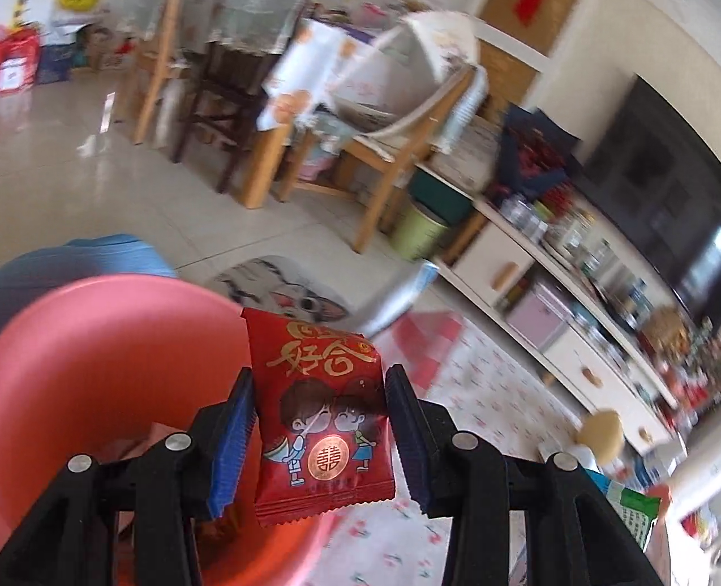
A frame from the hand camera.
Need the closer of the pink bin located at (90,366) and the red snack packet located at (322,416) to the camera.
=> the red snack packet
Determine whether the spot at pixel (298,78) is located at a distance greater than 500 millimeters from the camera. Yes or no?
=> yes
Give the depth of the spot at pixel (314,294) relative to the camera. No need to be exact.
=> 682 millimeters
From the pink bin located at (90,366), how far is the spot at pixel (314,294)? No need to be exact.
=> 505 millimeters
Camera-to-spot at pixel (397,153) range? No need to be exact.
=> 1243 millimeters
